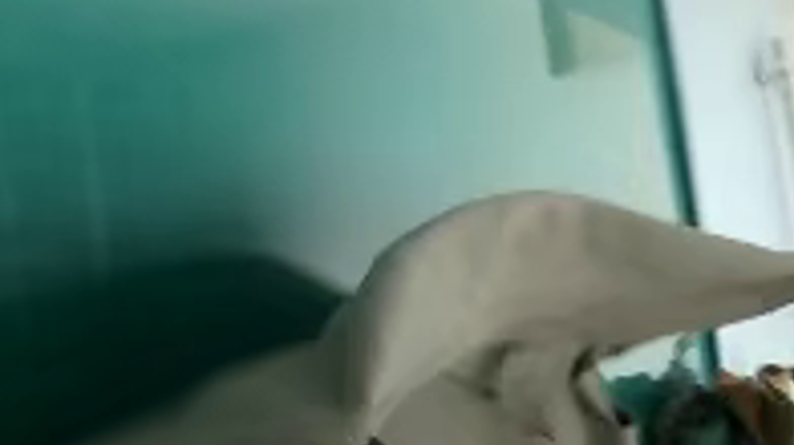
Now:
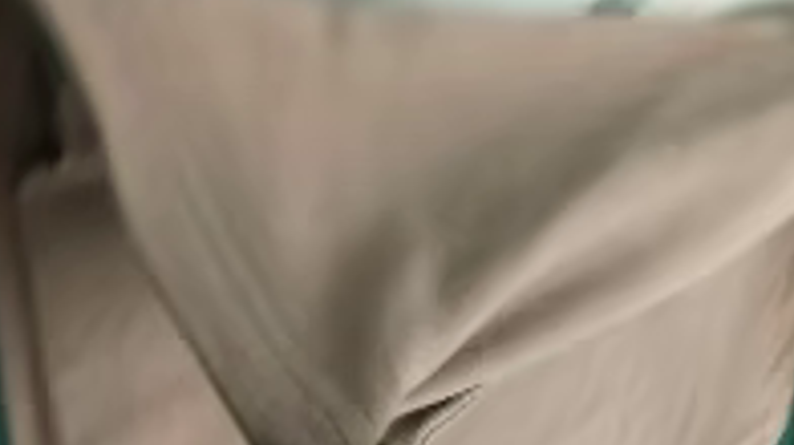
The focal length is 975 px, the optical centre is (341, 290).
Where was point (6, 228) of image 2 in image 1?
out of view
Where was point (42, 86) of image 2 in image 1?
out of view
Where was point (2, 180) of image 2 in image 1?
out of view
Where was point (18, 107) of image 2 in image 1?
out of view
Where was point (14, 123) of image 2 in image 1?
out of view
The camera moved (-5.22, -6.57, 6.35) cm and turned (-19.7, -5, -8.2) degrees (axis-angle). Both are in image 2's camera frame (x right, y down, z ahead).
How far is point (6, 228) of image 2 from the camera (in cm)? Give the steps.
Same point in image 1: out of view, so can't triangulate
Depth by eye ≈ 21.8 cm
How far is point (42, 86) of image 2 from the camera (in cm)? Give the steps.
Same point in image 1: out of view, so can't triangulate
Depth by eye ≈ 21.4 cm
